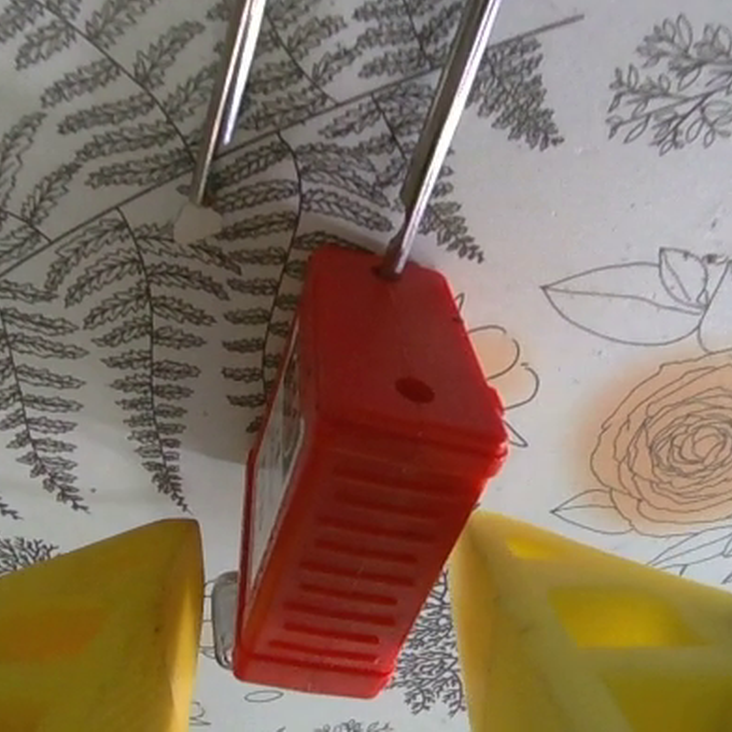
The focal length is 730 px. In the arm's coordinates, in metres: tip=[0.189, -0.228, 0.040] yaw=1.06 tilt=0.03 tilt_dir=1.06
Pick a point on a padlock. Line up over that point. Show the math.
Padlock: pixel (376, 452)
Where the gripper would land: (328, 551)
Offset right in the image ≈ 0.004 m
Offset up in the image ≈ 0.023 m
Image right, in the arm's axes = (cos(yaw), sin(yaw)) = (cos(1.06), sin(1.06)) = (0.489, 0.872)
Image up, in the arm's axes = (-sin(yaw), cos(yaw)) = (-0.872, 0.489)
Move = offset right * image right + offset up * image up = 0.004 * (0.489, 0.872) + 0.023 * (-0.872, 0.489) = (-0.018, 0.015) m
New position = tip + move = (0.189, -0.228) + (-0.018, 0.015) = (0.171, -0.213) m
Distance to move = sqrt((-0.018)^2 + 0.015^2) = 0.023 m
Already lined up (within 0.02 m)? 0.023 >= 0.02, so no
